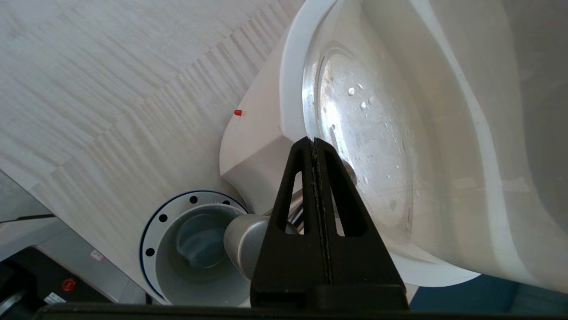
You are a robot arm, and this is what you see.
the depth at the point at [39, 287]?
0.699 m
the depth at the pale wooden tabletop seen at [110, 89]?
0.314 m
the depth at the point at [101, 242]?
0.294 m
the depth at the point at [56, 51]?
0.301 m
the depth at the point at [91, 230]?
0.292 m
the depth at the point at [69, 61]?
0.304 m
